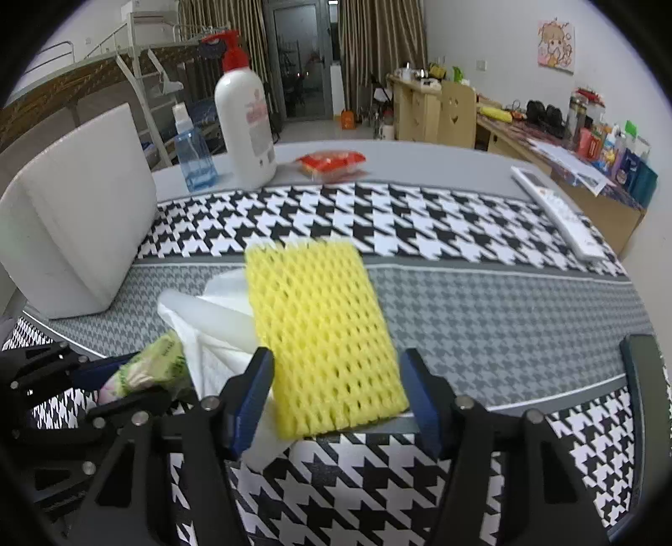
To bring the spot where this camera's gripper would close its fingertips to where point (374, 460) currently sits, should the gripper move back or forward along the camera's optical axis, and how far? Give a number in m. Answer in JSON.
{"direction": "back", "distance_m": 0.027}

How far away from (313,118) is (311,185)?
3.757 m

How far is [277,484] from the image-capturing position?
9.5 cm

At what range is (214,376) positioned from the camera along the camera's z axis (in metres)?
0.123

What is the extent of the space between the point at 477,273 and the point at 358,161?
181mm

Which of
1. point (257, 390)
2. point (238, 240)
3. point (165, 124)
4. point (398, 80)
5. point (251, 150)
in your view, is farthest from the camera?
point (165, 124)

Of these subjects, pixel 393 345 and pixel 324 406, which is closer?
pixel 324 406

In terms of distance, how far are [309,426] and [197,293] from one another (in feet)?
0.439

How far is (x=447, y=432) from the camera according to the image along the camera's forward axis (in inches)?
2.48

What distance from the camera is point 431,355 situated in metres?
0.137

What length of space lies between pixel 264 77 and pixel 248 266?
3822 mm

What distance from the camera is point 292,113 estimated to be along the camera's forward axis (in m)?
3.146

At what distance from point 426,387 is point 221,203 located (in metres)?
0.280

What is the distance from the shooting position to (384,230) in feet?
0.692

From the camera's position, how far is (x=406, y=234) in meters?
0.207

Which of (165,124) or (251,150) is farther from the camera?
(165,124)

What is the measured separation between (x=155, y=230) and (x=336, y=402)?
28.6 cm

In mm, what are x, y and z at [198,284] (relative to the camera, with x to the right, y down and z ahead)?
(-110, -2, 185)

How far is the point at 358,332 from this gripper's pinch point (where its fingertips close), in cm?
1.7

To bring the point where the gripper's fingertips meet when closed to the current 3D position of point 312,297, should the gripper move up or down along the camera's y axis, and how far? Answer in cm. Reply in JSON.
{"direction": "up", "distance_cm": 3.0}

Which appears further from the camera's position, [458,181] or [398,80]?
[398,80]

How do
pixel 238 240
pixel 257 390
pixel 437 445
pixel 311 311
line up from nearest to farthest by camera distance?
pixel 437 445
pixel 257 390
pixel 311 311
pixel 238 240

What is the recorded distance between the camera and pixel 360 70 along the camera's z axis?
7.943 feet

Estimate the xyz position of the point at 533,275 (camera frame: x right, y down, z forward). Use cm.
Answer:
(16.5, -0.9, 17.0)

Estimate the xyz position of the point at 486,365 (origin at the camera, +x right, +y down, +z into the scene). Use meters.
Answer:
(0.088, 0.046, 0.129)

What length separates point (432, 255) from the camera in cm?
19.0

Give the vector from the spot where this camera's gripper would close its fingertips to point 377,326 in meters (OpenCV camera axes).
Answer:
(0.020, -0.016, 0.005)
